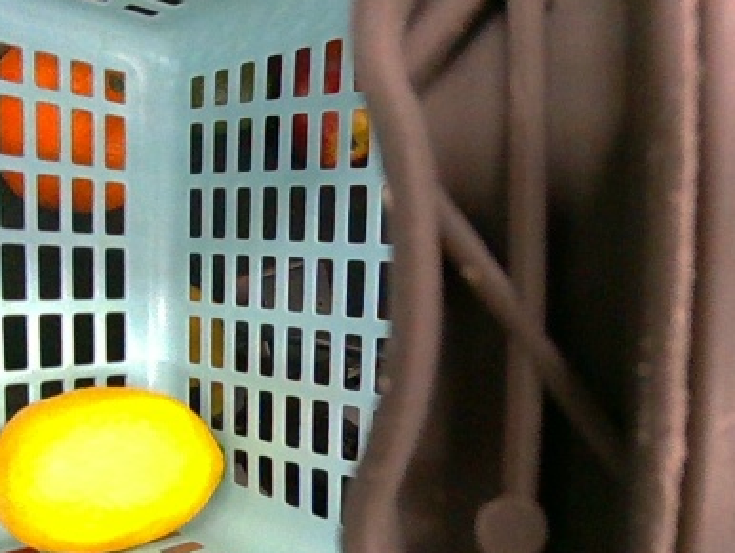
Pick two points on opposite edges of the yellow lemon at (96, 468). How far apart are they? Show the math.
Real size ≈ 6.1 cm
Edge pixels: (96, 388), (96, 552)
Size in the image = 552 - 388 = 164 px
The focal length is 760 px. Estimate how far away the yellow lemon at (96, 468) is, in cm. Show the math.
Depth = focal length · real size / size in the image = 760 · 6.1 / 164 = 28.3 cm
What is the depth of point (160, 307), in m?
0.326
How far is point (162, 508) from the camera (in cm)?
28.9
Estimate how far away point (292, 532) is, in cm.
30.4
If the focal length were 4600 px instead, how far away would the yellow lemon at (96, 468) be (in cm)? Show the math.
Depth = focal length · real size / size in the image = 4600 · 6.1 / 164 = 171.1 cm
